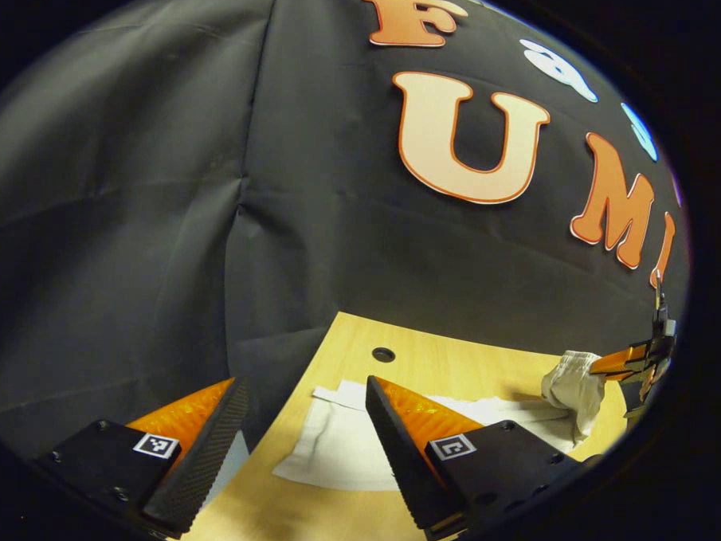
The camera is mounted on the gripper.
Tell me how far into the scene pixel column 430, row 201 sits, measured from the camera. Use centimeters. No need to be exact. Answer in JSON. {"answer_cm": 54}
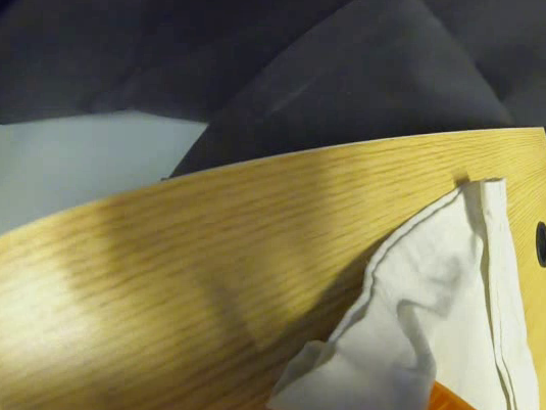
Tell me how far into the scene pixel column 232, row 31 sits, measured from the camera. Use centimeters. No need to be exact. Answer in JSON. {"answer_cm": 37}
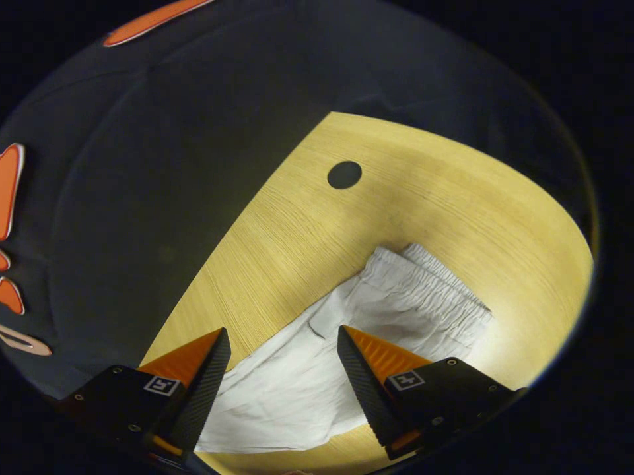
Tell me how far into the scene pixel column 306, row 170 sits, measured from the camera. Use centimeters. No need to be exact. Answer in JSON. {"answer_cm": 38}
